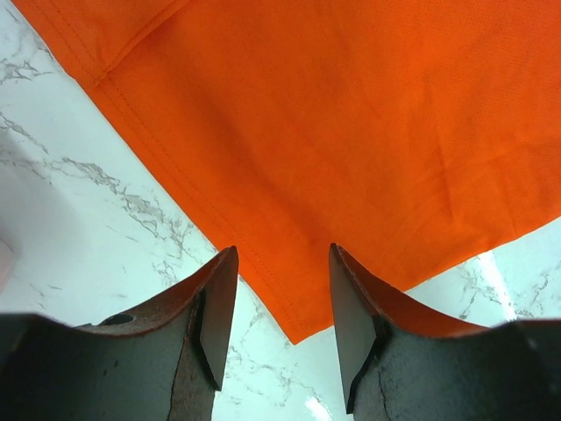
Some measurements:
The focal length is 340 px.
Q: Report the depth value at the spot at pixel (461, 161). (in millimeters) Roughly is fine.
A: 206 mm
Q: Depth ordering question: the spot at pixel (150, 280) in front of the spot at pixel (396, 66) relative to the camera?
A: No
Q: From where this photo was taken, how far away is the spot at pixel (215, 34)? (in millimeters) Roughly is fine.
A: 176 mm
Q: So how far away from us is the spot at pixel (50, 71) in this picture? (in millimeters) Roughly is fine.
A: 185 mm
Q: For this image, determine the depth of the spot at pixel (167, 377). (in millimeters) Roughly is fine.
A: 63 mm
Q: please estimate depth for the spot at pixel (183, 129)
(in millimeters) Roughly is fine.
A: 197 mm
